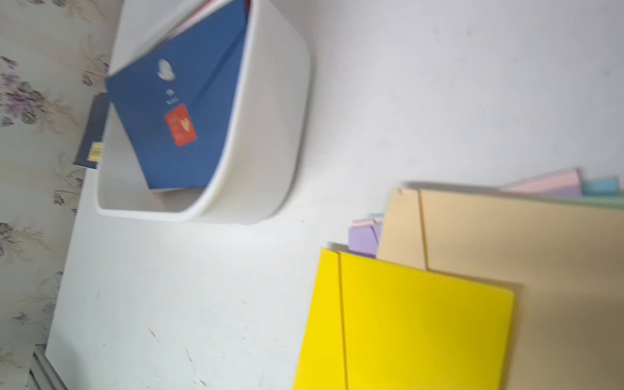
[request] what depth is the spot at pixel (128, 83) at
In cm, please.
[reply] 33cm
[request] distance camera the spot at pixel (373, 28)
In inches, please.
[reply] 9in
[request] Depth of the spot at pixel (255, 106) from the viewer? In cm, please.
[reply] 21cm
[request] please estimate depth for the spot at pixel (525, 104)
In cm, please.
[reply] 16cm
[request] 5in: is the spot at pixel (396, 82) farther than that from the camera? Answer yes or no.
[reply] yes
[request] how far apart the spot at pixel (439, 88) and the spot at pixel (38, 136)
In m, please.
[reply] 0.74m
